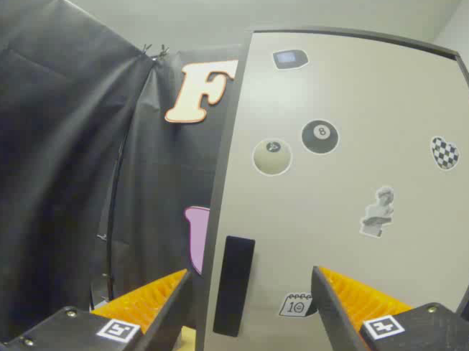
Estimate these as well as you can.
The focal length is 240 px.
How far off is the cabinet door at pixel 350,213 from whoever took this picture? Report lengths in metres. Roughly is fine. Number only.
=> 0.23
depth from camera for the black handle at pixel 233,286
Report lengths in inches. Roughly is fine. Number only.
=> 9
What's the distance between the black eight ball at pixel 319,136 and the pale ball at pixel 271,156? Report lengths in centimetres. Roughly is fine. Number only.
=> 6
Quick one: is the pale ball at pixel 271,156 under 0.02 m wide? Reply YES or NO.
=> NO.
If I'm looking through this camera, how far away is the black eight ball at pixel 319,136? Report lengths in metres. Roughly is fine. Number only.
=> 0.25
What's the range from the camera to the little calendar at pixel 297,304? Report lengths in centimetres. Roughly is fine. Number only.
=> 22
